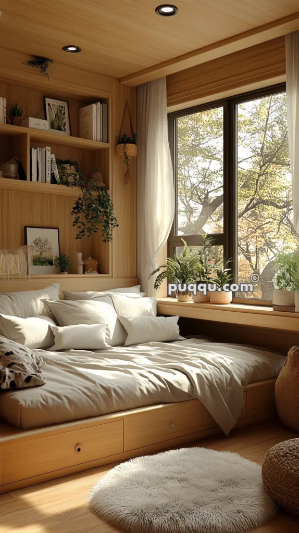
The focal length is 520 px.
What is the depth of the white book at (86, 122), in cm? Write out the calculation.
Edges: (89, 105), (88, 140)
Physical size ≈ 31.1 cm
Size in the image = √((89 − 88)² + (140 − 105)²) = 35 px
Depth = focal length × physical size ÷ size in the image = 520 × 31.1 ÷ 35 = 462.1 cm
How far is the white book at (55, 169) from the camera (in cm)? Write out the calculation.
Edges: (51, 154), (57, 184)
Physical size ≈ 25.9 cm
Size in the image = √((57 − 51)² + (184 − 154)²) = 31 px
Depth = focal length × physical size ÷ size in the image = 520 × 25.9 ÷ 31 = 434.5 cm
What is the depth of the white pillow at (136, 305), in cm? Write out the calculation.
Edges: (113, 304), (155, 308)
Physical size ≈ 34.8 cm
Size in the image = √((155 − 113)² + (308 − 304)²) = 42 px
Depth = focal length × physical size ÷ size in the image = 520 × 34.8 ÷ 42 = 430.9 cm
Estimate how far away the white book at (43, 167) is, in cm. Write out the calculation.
Edges: (43, 148), (43, 182)
Physical size ≈ 28.3 cm
Size in the image = 182 − 148 = 34 px
Depth = focal length × physical size ÷ size in the image = 520 × 28.3 ÷ 34 = 432.8 cm
